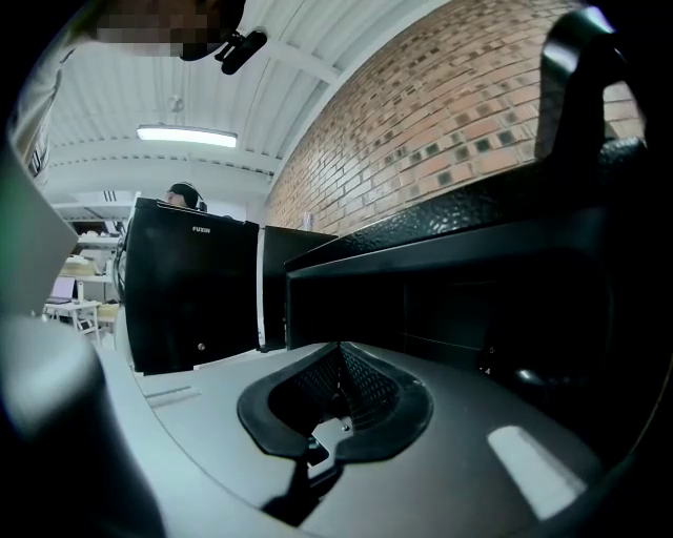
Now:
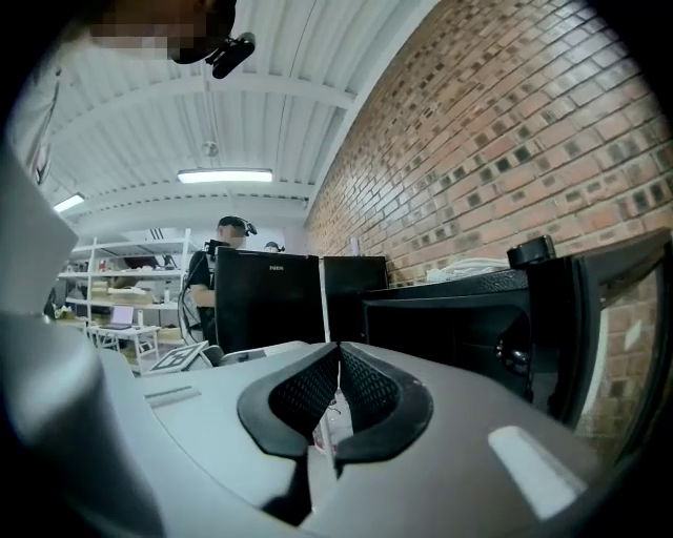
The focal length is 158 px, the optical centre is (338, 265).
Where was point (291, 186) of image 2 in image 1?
[257, 157]
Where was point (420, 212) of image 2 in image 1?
[382, 189]
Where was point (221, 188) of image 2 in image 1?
[181, 150]
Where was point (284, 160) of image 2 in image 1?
[254, 127]
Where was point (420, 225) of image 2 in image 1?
[380, 203]
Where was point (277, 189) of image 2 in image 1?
[241, 159]
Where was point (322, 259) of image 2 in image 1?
[263, 228]
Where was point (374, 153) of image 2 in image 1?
[346, 127]
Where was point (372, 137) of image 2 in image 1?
[348, 111]
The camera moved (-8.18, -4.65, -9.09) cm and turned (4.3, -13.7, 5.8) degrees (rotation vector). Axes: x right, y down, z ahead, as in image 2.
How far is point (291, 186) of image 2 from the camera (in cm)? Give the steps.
Match in image 1: (257, 157)
Lens distortion: too large to triangulate
Estimated depth ~ 256.1 cm
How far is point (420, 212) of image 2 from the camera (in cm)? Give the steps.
Match in image 1: (382, 189)
Lens distortion: too large to triangulate
Estimated depth ~ 63.4 cm
